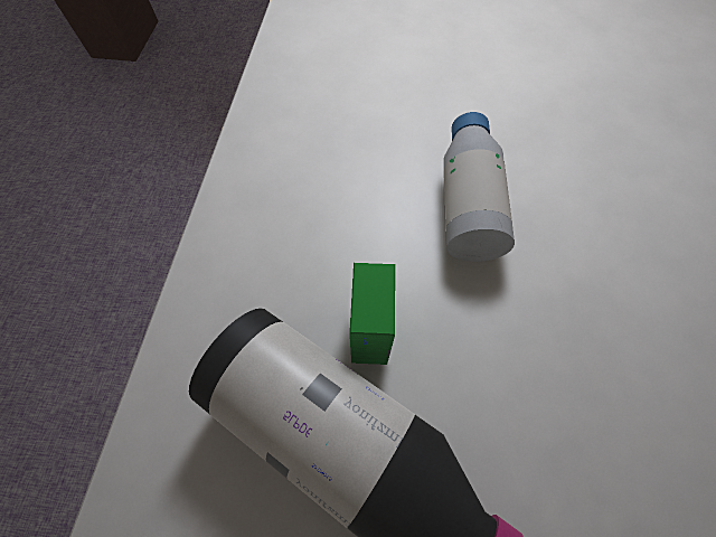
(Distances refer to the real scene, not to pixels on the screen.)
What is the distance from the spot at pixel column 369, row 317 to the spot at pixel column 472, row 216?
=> 10.8 cm.
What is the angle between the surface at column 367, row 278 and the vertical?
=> 90 degrees.
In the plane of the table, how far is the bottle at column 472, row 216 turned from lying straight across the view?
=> 86 degrees.
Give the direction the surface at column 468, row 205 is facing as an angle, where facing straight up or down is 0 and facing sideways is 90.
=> 31 degrees.
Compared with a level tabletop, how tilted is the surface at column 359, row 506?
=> 38 degrees.
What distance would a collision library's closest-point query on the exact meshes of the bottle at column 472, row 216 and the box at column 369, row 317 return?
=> 5.6 cm.
